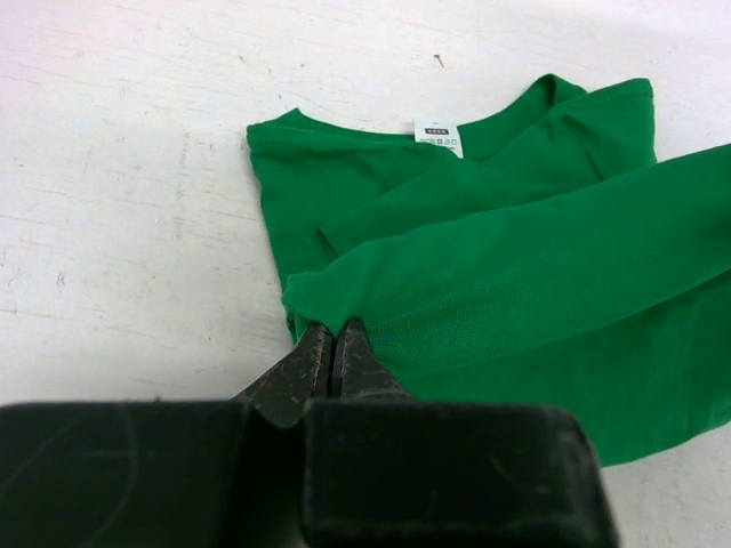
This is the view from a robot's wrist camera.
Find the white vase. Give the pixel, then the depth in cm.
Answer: There isn't a white vase in this view.
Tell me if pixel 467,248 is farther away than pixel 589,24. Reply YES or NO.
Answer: NO
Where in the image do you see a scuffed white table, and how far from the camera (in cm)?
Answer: 115,171, 24.9 centimetres
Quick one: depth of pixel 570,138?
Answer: Pixel 570,138 is at a depth of 27.3 centimetres.
